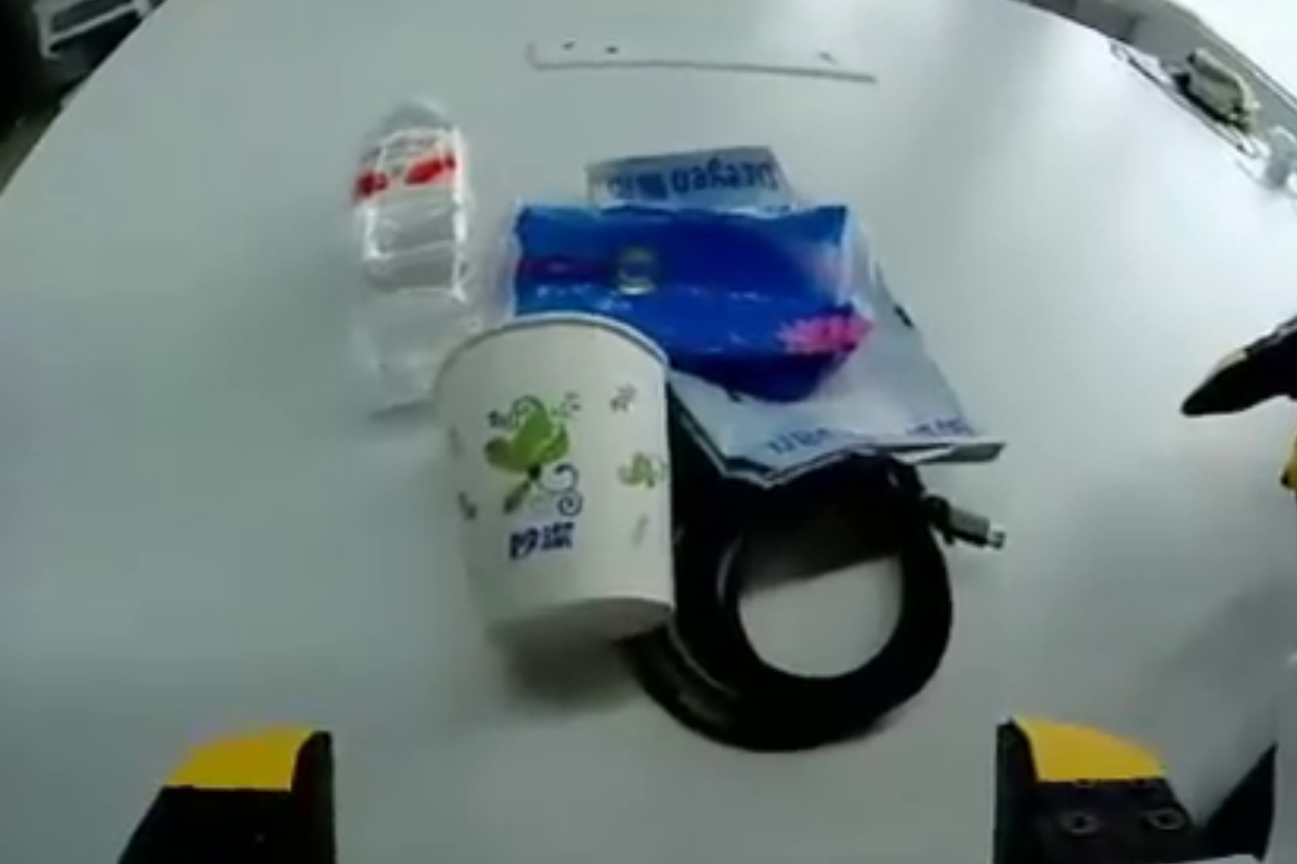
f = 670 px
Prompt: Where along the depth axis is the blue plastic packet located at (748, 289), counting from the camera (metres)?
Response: 0.251 m

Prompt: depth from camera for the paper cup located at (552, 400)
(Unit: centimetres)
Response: 17.4 cm

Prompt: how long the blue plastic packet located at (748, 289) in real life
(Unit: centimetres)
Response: 12.9 cm

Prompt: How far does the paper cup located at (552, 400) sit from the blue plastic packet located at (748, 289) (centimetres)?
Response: 11.0 cm

